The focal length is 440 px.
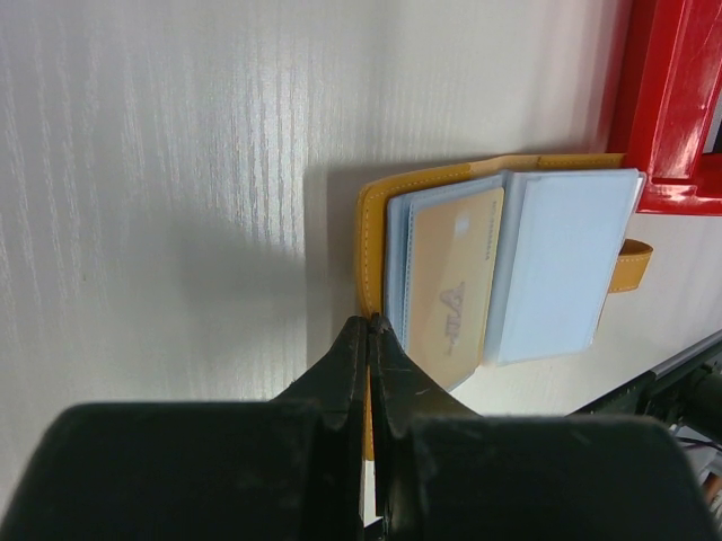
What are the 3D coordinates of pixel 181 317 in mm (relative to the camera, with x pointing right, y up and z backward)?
(-54, -13, -128)

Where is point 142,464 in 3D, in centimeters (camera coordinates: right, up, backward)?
(-1.6, -1.4, -3.1)

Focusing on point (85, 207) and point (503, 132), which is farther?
point (503, 132)

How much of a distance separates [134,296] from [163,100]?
0.052 m

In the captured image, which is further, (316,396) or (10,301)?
(10,301)

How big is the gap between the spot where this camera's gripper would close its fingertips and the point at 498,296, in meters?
0.070

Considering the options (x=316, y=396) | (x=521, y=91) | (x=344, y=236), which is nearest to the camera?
(x=316, y=396)

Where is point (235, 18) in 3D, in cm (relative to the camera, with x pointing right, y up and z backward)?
(-3.2, 6.2, -10.8)

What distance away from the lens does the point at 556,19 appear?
16.9 cm

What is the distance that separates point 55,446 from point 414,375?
0.069m

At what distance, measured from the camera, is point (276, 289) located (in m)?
0.143

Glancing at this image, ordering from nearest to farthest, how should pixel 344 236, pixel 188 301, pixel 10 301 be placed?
pixel 10 301 → pixel 188 301 → pixel 344 236

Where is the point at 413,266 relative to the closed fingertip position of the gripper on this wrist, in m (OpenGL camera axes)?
(0.015, 0.021, -0.001)

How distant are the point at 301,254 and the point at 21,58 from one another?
3.24 inches

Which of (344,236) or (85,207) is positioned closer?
(85,207)

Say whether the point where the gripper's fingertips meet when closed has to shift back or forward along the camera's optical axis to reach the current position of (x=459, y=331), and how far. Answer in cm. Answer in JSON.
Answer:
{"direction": "forward", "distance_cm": 3.1}

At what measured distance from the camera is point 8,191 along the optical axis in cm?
9.5

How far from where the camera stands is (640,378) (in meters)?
0.378

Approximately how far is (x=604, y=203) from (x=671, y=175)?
0.036 m

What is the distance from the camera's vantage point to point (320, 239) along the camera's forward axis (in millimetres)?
145

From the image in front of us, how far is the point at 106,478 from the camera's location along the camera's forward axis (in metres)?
0.031

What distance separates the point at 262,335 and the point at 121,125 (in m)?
0.074

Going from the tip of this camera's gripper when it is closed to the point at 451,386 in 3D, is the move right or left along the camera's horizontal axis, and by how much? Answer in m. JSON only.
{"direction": "right", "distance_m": 0.036}

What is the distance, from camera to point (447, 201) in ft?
0.491

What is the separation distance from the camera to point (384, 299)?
0.498 feet

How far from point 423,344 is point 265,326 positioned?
0.059m

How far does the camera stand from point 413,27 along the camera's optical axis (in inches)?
5.34
